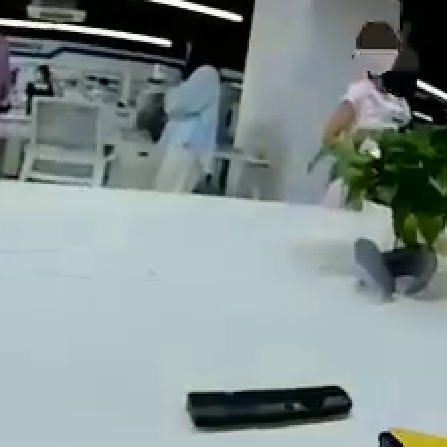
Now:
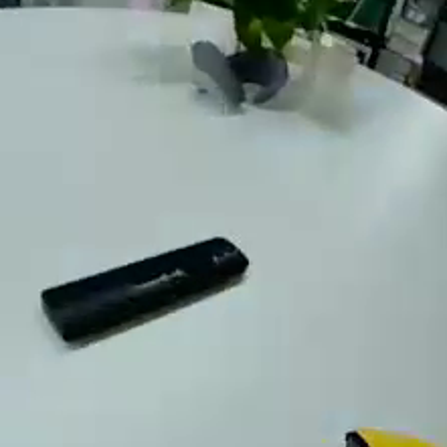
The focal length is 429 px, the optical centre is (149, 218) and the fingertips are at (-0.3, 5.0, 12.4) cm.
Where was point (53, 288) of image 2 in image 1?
[197, 393]
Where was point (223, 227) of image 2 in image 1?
[342, 379]
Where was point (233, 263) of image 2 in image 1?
[340, 404]
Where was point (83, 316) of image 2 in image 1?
[216, 415]
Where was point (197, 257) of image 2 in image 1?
[314, 396]
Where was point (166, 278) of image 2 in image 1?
[287, 404]
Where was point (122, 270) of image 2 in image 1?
[254, 392]
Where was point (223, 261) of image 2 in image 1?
[333, 401]
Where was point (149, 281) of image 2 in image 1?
[273, 403]
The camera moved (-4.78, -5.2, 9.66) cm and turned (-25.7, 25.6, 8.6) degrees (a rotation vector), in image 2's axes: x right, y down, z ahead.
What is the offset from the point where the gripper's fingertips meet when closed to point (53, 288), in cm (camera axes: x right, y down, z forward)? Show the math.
Same point in image 1: (197, 393)
Lens distortion: too large to triangulate
Depth by eye: about 25.9 cm
Right of the camera = (x - centre x) * depth / focal length = (53 - 149) * 25.9 / 429 = -5.8 cm
Down from the camera = (y - centre y) * depth / focal length = (288 - 218) * 25.9 / 429 = 4.2 cm
From the fingertips = (right, down, depth) - fingertips = (-5.8, 4.2, 25.9) - (-0.3, 5.0, 12.4) = (-5.5, -0.8, 13.5) cm
Between the fingers? no
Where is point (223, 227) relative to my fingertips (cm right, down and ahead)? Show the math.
Same point in image 1: (342, 379)
Lens distortion: too large to triangulate
Depth by eye: about 36.3 cm
Right of the camera = (x - centre x) * depth / focal length = (223 - 149) * 36.3 / 429 = 6.3 cm
Down from the camera = (y - centre y) * depth / focal length = (227 - 218) * 36.3 / 429 = 0.8 cm
From the fingertips = (right, down, depth) - fingertips = (6.3, 0.8, 36.3) - (-0.3, 5.0, 12.4) = (6.6, -4.2, 23.9) cm
Between the fingers? no
